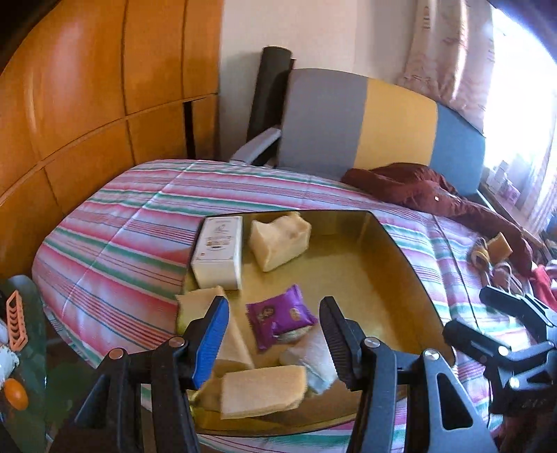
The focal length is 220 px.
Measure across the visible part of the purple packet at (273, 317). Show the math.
Actual size ≈ 6.1 cm
Edge pixels: (252, 329), (303, 302)
Size in pixels = √((303 - 252)² + (329 - 302)²) = 58 px
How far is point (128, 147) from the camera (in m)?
0.631
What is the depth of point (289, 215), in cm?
30.6
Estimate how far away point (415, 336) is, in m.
0.212
